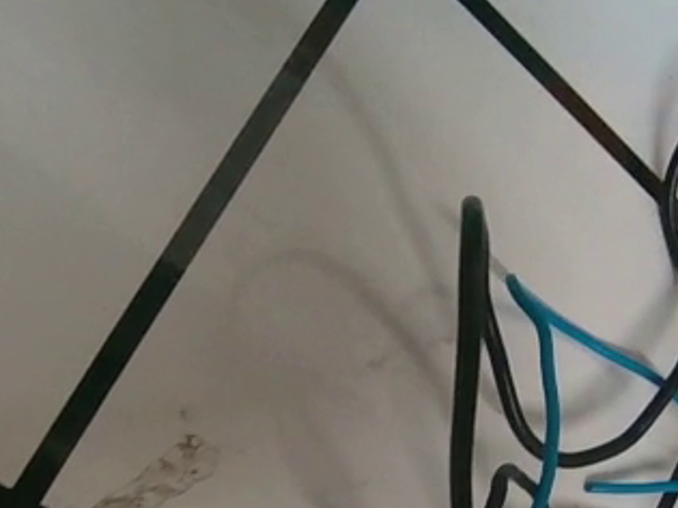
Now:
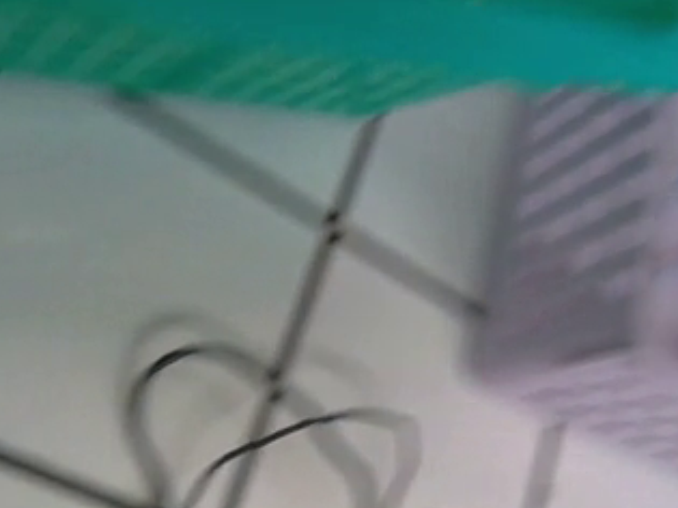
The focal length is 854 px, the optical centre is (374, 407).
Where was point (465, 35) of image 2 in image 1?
out of view
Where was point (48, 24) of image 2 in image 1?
out of view
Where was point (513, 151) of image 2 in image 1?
out of view
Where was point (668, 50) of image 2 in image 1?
out of view
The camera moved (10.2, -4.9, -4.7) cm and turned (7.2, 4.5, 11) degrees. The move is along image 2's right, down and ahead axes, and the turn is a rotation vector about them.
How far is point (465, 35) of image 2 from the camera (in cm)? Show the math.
Match in image 1: out of view, so can't triangulate
Depth by eye: about 15.3 cm
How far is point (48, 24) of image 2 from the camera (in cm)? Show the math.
Match in image 1: out of view, so can't triangulate
Depth by eye: about 16.7 cm
